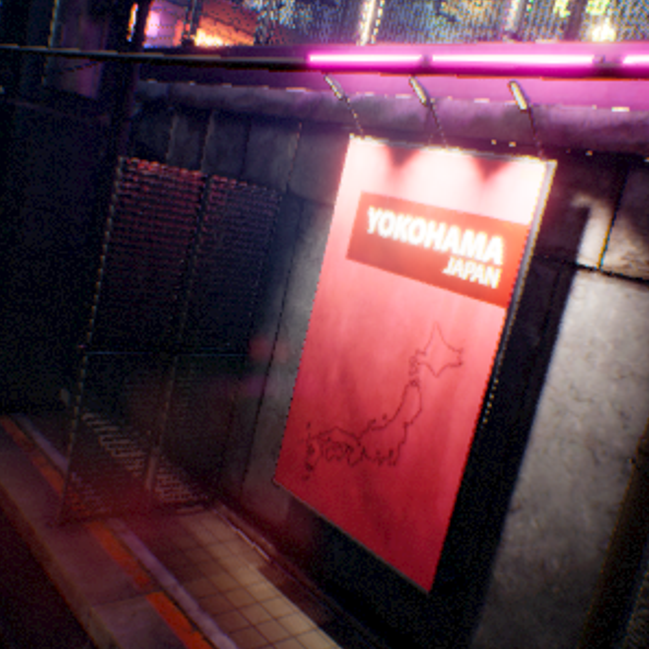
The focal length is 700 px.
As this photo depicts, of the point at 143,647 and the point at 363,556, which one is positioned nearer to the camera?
the point at 143,647

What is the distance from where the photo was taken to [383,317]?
7671mm

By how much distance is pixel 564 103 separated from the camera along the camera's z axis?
7288 mm

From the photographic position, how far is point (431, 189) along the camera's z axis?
23.8ft

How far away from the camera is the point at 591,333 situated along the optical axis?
6636mm

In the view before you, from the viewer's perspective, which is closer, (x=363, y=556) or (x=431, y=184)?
(x=431, y=184)

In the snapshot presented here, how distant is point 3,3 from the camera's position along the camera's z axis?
1135cm

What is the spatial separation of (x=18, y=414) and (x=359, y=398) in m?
7.53

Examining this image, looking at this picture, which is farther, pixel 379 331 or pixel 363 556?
pixel 363 556

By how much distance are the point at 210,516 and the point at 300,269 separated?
3.93m

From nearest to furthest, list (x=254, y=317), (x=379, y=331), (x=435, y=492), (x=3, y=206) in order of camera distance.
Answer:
(x=435, y=492) → (x=379, y=331) → (x=254, y=317) → (x=3, y=206)

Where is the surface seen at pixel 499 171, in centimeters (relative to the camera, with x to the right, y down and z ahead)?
(167, -147, 667)

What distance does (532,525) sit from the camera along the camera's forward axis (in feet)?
23.0

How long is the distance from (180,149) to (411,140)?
531cm

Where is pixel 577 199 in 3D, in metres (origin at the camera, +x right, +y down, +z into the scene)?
(2.44, -1.21, 6.75)

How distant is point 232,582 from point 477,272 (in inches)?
199

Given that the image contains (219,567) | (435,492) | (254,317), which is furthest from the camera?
(254,317)

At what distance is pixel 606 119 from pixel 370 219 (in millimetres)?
2629

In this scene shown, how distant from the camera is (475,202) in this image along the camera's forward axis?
686cm

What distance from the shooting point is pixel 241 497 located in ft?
34.5

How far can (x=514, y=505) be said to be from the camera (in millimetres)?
7156

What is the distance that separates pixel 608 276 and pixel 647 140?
124 cm

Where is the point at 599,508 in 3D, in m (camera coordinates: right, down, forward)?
(2.55, 1.69, 6.53)
